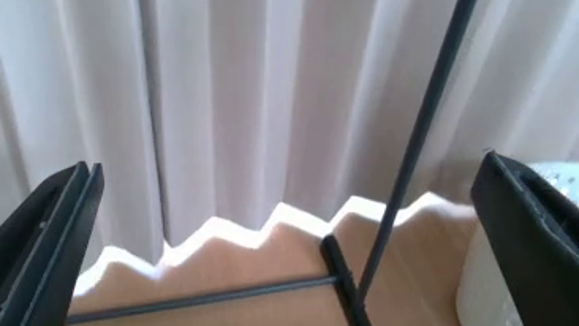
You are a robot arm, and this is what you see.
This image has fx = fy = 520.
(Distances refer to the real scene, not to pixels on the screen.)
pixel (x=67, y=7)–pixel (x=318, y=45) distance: 43.8 cm
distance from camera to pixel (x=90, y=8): 78.2 cm
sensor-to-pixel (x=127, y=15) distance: 78.2 cm
